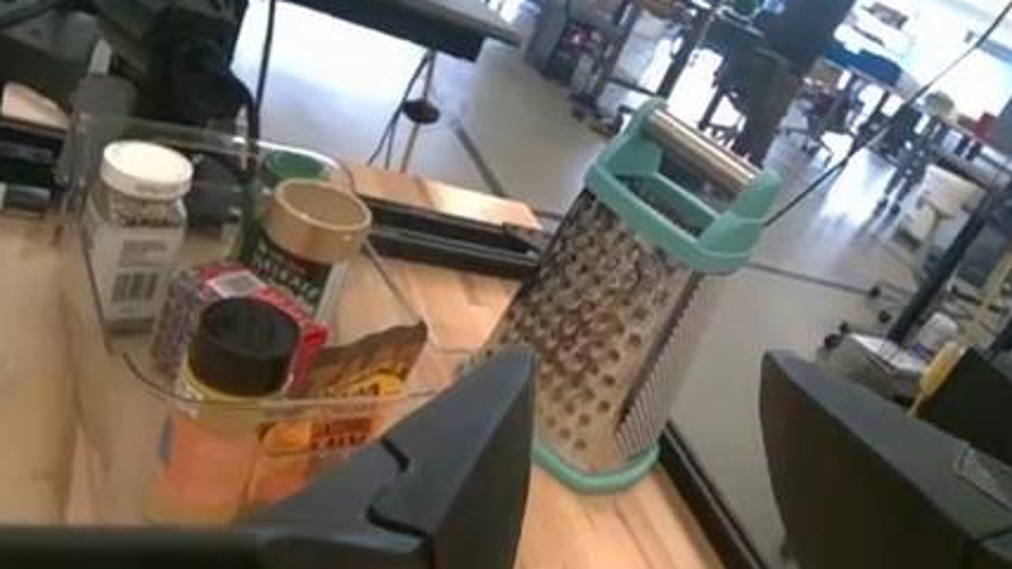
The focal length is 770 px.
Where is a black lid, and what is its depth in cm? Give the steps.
Pixel: (247, 337)
Edge pixels: (228, 393), (260, 299)
Span in pixels = sqrt((260 - 228)**2 + (393 - 299)**2) = 99 px
Physical span ~ 4.6 cm
Distance = focal length * physical span / span in pixels = 770 * 4.6 / 99 = 35.8 cm
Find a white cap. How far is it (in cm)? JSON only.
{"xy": [148, 171], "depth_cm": 42.0}
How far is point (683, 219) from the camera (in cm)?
52.1
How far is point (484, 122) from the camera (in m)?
4.108
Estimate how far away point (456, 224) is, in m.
0.756
